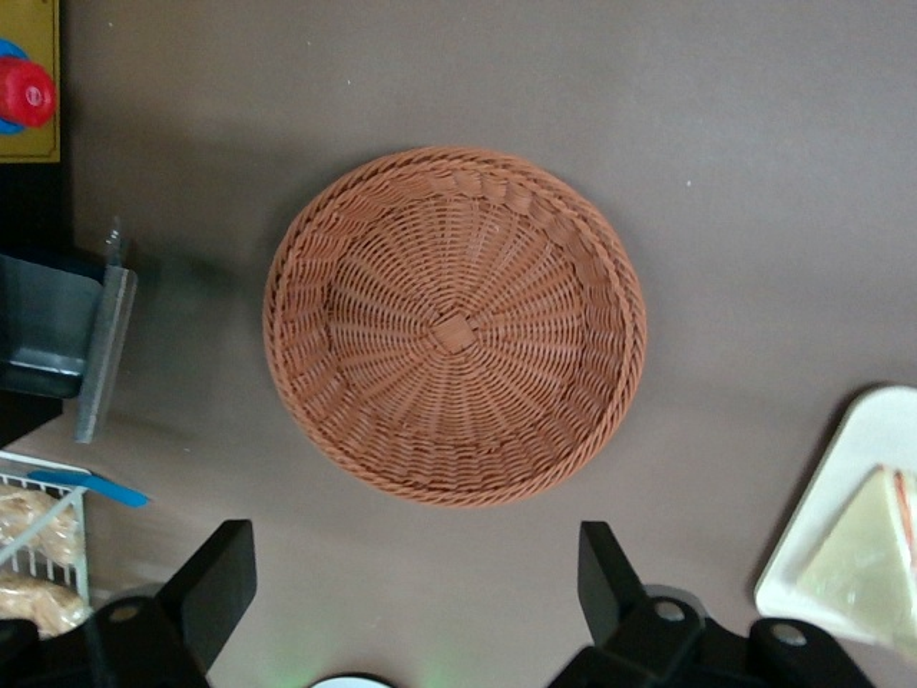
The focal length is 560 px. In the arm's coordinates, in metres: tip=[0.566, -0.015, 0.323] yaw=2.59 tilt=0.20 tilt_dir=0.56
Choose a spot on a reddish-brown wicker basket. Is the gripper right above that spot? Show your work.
Reddish-brown wicker basket: at (454, 327)
Going straight down, the gripper lands at: (478, 286)
Offset right in the image ≈ -0.020 m
Offset up in the image ≈ -0.035 m
Image right, in the arm's axes = (cos(yaw), sin(yaw)) = (cos(2.59), sin(2.59)) = (-0.852, 0.524)
Image up, in the arm's axes = (-sin(yaw), cos(yaw)) = (-0.524, -0.852)
Move = offset right * image right + offset up * image up = -0.020 * (-0.852, 0.524) + (-0.035) * (-0.524, -0.852) = (0.035, 0.019) m
New position = tip + move = (0.566, -0.015) + (0.035, 0.019) = (0.601, 0.004) m
Distance to move = sqrt(0.035^2 + 0.019^2) = 0.040 m
Lined up (within 0.02 m)? 0.040 >= 0.02, so no
